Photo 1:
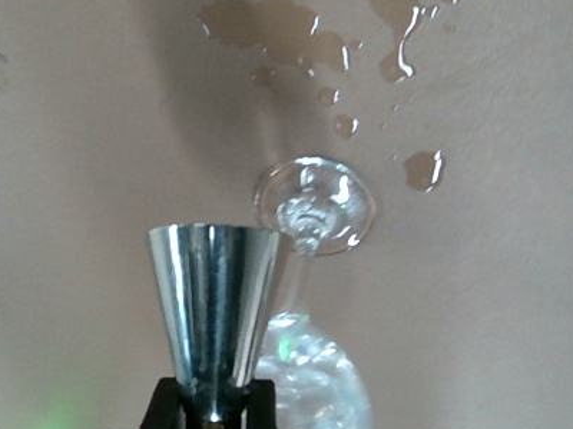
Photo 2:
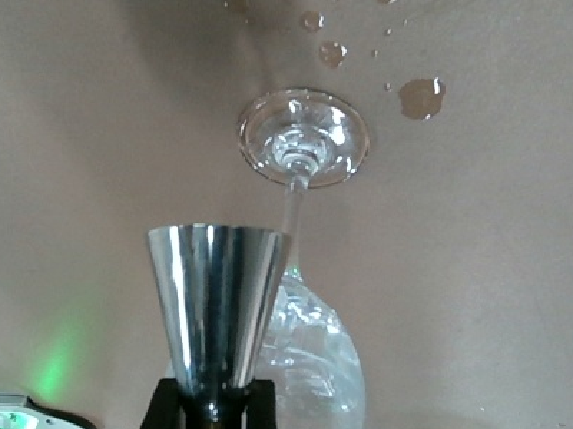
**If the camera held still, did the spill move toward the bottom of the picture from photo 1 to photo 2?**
no

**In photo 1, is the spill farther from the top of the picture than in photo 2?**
yes

